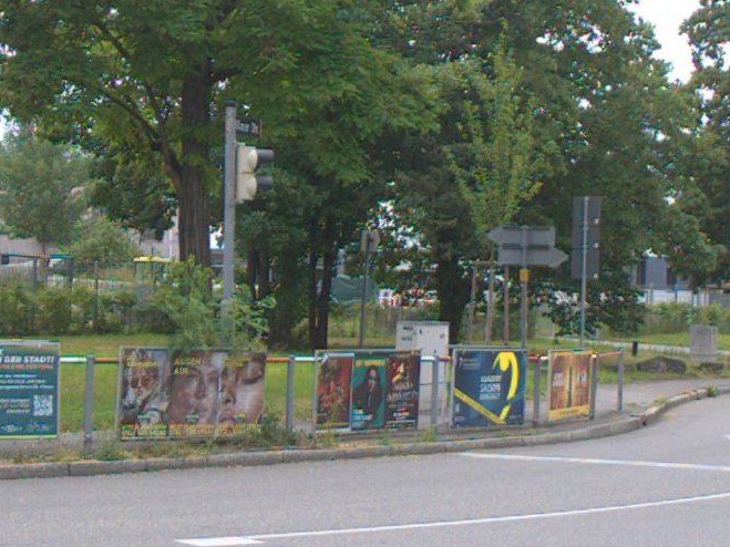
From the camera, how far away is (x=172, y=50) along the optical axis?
24.6 m

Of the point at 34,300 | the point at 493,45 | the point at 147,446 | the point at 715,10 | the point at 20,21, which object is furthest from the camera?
the point at 715,10

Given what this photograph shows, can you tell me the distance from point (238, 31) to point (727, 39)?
124ft

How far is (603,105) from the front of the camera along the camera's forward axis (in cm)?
4782

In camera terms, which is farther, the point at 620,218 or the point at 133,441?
the point at 620,218

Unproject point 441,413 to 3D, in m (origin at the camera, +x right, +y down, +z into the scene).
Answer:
(0.90, 1.57, 21.24)

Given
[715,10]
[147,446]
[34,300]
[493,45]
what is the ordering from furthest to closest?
[715,10]
[34,300]
[493,45]
[147,446]

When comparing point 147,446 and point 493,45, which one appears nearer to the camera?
point 147,446

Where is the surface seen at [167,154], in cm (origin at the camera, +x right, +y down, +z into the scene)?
(-273, -157, 2466)

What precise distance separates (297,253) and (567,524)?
30.5m

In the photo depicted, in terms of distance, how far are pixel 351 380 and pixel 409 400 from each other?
1.12 metres

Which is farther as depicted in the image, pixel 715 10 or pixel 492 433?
pixel 715 10

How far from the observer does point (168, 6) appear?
2257 centimetres

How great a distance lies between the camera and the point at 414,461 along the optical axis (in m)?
18.9

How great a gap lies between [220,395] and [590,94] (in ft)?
102

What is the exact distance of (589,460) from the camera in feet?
64.3

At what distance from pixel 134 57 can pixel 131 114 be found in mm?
2973

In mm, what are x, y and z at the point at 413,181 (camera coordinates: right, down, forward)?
(1065, -1935, 39595)

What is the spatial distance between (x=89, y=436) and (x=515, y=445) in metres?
6.17

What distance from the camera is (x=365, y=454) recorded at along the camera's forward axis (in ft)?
63.7

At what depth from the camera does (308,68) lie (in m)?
23.6

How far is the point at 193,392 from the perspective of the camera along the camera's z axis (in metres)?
18.4

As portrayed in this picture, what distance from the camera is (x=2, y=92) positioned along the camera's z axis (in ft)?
83.9
